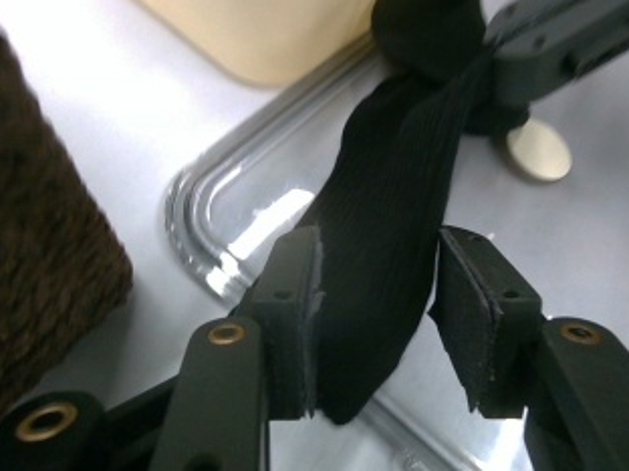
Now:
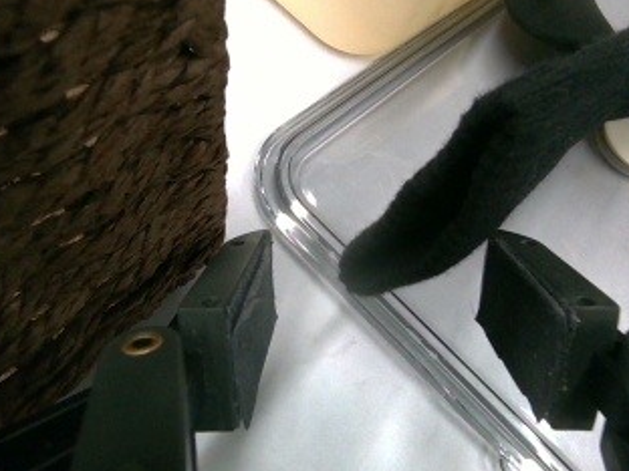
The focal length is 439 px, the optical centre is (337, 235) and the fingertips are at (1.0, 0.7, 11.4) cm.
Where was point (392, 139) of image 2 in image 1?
[301, 172]
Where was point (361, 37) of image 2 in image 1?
[267, 68]
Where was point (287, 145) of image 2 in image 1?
[197, 180]
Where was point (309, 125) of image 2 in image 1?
[217, 161]
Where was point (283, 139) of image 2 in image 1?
[192, 175]
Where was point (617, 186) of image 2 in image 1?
[523, 193]
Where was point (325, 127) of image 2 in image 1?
[234, 161]
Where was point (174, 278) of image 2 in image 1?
[82, 324]
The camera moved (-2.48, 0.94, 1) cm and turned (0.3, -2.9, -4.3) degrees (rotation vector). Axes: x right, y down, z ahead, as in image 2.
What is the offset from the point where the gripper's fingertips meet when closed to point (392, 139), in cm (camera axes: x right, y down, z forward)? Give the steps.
Same point in image 1: (301, 172)
Lens distortion: small
With the camera's turn undone = (301, 172) rotated by (-0.3, 2.9, 4.3) degrees = (328, 173)
Parallax in x = 328 - 392 = -64 px
Pixels from centre = 328 - 337 = -9 px
Depth = (focal length · move right - pixels from centre · move ahead) / parallax = (439 · (-2.48) - (-9) · 1) / (-64) = (-1088.72 - (-9)) / (-64) = -1079.72 / (-64) = 16.9 cm
Right of the camera = (x - centre x) · depth / focal length = (392 - 337) · 16.9 / 439 = 2.1 cm
Down from the camera = (y - centre y) · depth / focal length = (139 - 235) · 16.9 / 439 = -3.7 cm
From the fingertips = (right, down, depth) - fingertips = (2.1, -3.7, 16.9) - (1.0, 0.7, 11.4) = (1.1, -4.4, 5.5) cm
Between the fingers? no
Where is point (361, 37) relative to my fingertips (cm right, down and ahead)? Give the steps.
Same point in image 1: (267, 68)
Lens distortion: small
With the camera's turn undone = (267, 68) rotated by (-0.3, 2.9, 4.3) degrees = (302, 68)
Parallax in x = 302 - 361 = -59 px
Pixels from centre = 302 - 337 = -35 px
Depth = (focal length · move right - pixels from centre · move ahead) / parallax = (439 · (-2.48) - (-35) · 1) / (-59) = (-1088.72 - (-35)) / (-59) = -1053.72 / (-59) = 17.9 cm
Right of the camera = (x - centre x) · depth / focal length = (361 - 337) · 17.9 / 439 = 1.0 cm
Down from the camera = (y - centre y) · depth / focal length = (37 - 235) · 17.9 / 439 = -8.1 cm
From the fingertips = (right, down, depth) - fingertips = (1.0, -8.1, 17.9) - (1.0, 0.7, 11.4) = (0.0, -8.8, 6.5) cm
Between the fingers? no
